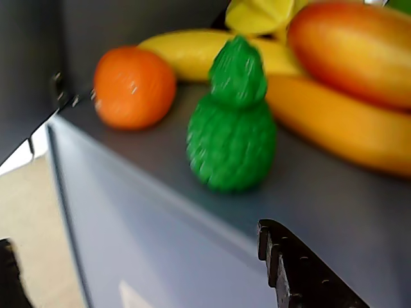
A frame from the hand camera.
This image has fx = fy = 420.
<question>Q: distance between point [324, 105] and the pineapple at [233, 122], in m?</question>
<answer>0.073 m.</answer>
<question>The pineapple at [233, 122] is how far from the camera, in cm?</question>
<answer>18.5 cm.</answer>
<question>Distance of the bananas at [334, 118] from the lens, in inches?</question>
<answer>9.0 in.</answer>
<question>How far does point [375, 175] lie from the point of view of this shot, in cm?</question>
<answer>22.1 cm.</answer>
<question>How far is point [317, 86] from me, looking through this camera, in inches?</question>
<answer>9.5 in.</answer>
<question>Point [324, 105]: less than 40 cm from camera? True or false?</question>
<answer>True.</answer>
